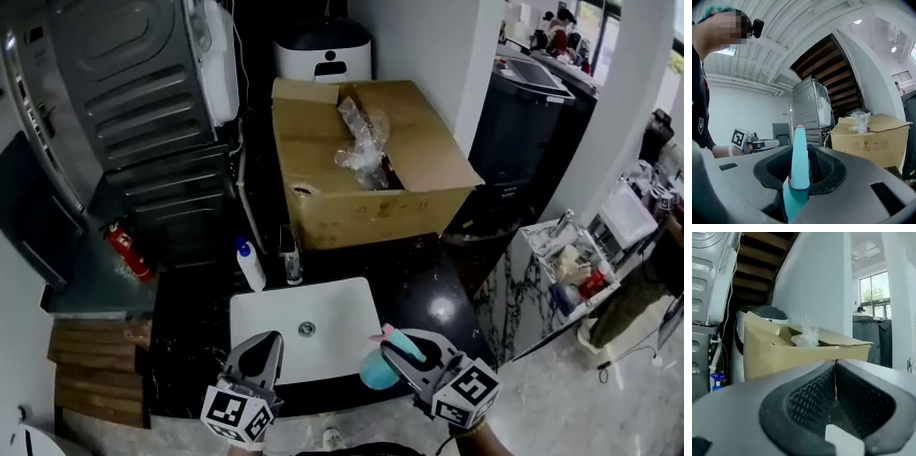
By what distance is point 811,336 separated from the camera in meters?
0.666

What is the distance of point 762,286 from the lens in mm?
2108

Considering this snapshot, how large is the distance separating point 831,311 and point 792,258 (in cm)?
133.7

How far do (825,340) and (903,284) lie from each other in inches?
50.60

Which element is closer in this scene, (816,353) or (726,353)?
(816,353)

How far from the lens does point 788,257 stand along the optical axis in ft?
6.204

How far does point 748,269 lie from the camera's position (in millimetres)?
1762

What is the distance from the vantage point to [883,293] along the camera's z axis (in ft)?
11.203

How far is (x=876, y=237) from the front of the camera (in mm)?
1901

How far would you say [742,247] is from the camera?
143.5 centimetres

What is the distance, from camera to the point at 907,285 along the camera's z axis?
43.75 inches

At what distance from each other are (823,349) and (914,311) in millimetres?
1411

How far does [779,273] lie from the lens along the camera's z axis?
222.6 centimetres

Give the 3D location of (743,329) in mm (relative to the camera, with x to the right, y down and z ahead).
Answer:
(-570, -113, 1255)

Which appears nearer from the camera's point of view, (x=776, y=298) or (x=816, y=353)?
(x=816, y=353)

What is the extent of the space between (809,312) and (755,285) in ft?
4.274

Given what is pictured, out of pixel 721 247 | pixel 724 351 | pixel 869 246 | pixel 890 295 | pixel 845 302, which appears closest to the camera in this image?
pixel 721 247

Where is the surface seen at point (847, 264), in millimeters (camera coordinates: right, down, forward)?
(346, -638, 902)

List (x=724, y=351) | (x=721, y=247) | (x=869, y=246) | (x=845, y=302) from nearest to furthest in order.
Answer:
(x=721, y=247) → (x=845, y=302) → (x=724, y=351) → (x=869, y=246)

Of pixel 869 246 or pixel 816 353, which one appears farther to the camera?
pixel 869 246

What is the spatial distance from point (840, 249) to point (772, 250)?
1.167 metres

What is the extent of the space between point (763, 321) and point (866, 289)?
12.967 feet

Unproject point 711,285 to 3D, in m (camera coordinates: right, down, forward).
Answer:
(-0.453, -0.241, 0.551)
